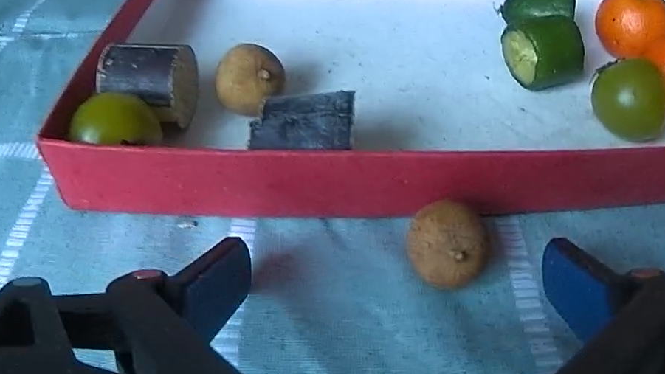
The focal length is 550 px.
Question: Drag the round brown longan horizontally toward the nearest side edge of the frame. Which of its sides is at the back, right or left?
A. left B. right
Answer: A

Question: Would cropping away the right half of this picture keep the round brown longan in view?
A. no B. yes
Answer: A

